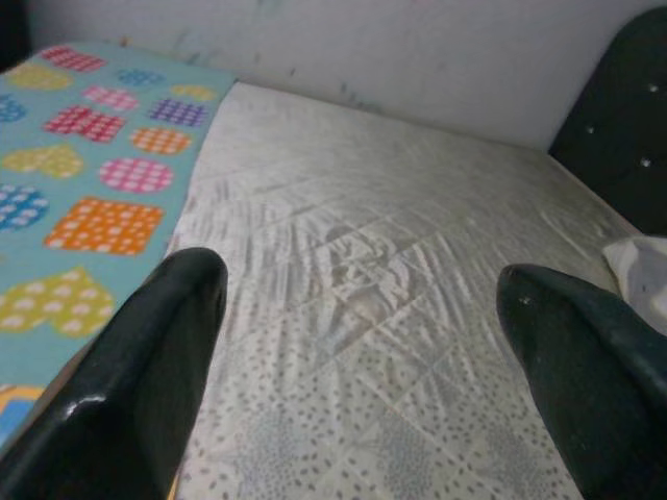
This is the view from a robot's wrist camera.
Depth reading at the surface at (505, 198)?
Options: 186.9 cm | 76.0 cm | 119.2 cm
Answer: 119.2 cm
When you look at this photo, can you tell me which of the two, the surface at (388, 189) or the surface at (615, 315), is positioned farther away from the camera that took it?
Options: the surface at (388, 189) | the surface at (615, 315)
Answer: the surface at (388, 189)
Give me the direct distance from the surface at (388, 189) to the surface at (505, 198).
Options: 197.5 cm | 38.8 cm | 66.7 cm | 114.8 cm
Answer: 38.8 cm
